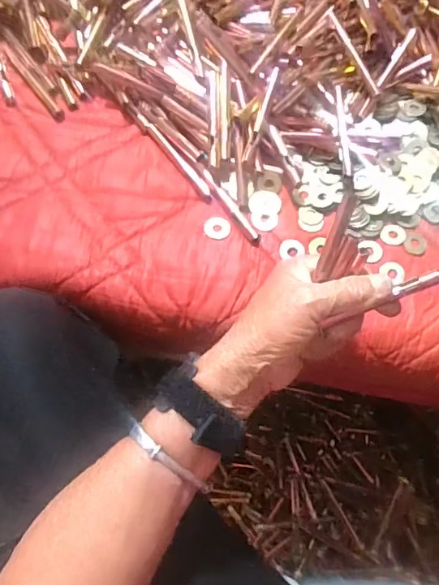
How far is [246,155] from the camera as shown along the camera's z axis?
0.426m

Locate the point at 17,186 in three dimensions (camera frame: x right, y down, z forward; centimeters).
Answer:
(-17.5, -9.2, 44.7)

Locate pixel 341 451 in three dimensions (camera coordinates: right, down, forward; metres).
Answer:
(0.163, 0.212, 0.650)

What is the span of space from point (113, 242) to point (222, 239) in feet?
0.304

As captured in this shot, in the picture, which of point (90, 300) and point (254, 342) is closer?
point (254, 342)

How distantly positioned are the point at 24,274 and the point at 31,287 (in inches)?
0.47

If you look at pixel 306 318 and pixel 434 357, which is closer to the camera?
pixel 306 318

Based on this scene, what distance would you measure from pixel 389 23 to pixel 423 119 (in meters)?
0.094

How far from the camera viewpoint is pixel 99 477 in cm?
31.1

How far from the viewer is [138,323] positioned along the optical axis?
410mm

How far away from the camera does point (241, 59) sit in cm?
45.1

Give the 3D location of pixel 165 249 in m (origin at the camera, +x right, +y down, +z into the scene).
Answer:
(-0.044, -0.036, 0.419)

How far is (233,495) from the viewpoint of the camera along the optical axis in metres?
0.689

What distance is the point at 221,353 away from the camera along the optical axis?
322mm

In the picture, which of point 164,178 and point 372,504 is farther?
point 372,504

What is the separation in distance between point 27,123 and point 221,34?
0.196 m

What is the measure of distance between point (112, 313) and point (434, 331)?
0.867ft

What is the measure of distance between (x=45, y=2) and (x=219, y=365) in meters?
0.406

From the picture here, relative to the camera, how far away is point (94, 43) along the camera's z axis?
0.468 m

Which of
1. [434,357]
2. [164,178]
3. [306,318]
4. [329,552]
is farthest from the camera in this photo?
[329,552]

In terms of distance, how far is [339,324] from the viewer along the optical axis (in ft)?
1.074

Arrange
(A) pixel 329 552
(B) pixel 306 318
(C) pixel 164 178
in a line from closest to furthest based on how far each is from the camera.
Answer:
(B) pixel 306 318 < (C) pixel 164 178 < (A) pixel 329 552

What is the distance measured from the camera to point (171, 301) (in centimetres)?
41.0
